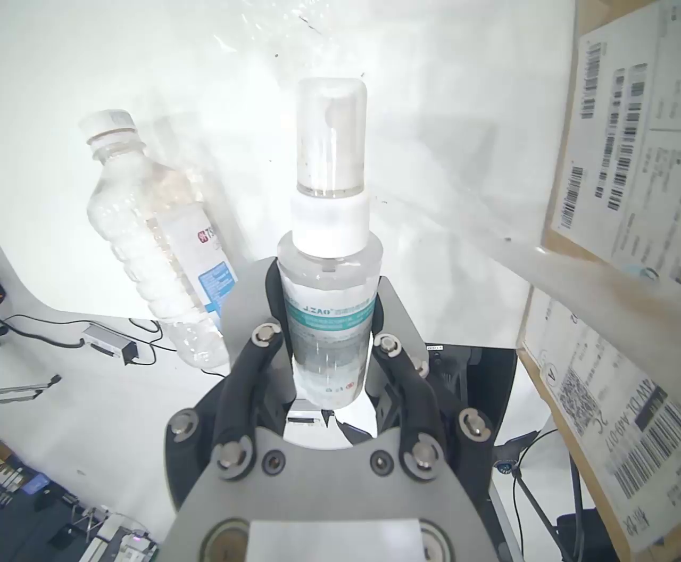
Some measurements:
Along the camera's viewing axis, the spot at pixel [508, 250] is 173 mm out.
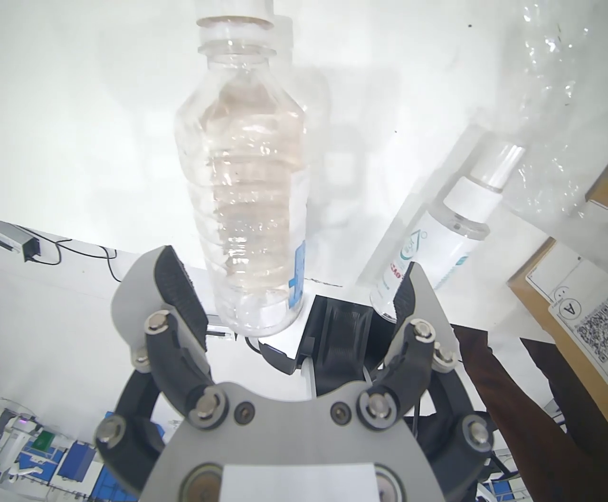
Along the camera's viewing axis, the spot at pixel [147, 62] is 117 mm out.
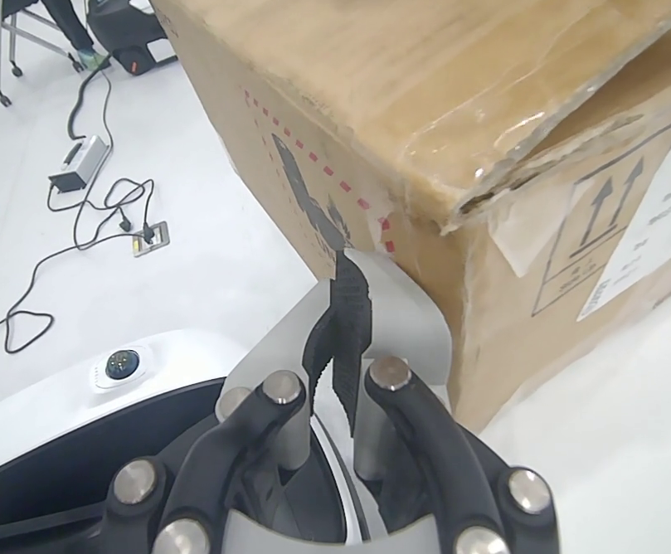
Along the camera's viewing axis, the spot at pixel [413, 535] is 58 mm out.
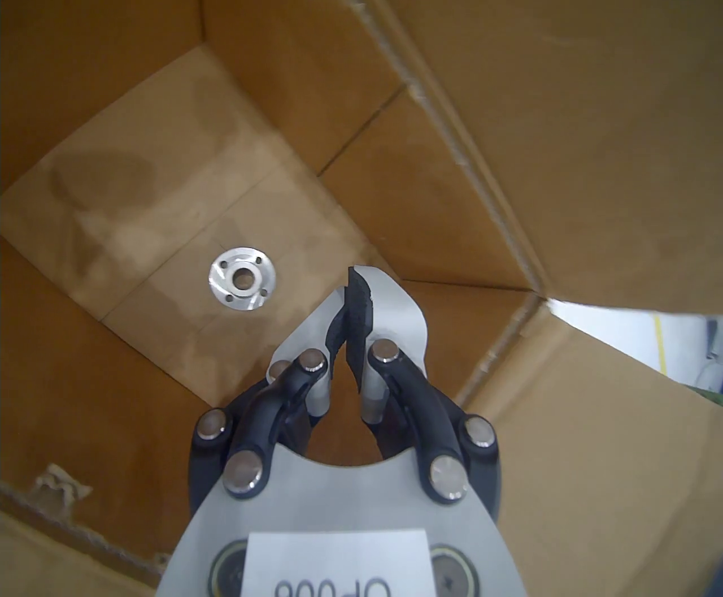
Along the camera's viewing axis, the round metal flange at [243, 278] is 254 mm out.
